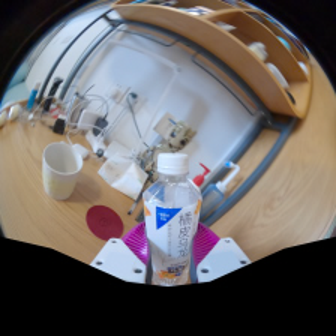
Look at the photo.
Question: how much farther is the point at (74,96) compared to the point at (131,240)
Options: 22.2 centimeters | 10.8 centimeters
Answer: 22.2 centimeters

Question: what is distance between the point at (189,210) and the white cup located at (62,170)
Options: 13.8 centimeters | 6.7 centimeters | 28.3 centimeters | 3.2 centimeters
Answer: 28.3 centimeters

Question: What depth does the camera see the white cup located at (62,170) at?
Options: 21.8 centimeters | 12.6 centimeters | 7.3 centimeters
Answer: 21.8 centimeters

Question: Given the point at (89,107) and the point at (263,165), return the one farther from the camera.
Options: the point at (89,107) | the point at (263,165)
Answer: the point at (89,107)

Question: Distance of the point at (132,72) from the lens?
Options: 24.9 centimeters | 68.0 centimeters | 41.1 centimeters | 15.0 centimeters
Answer: 41.1 centimeters

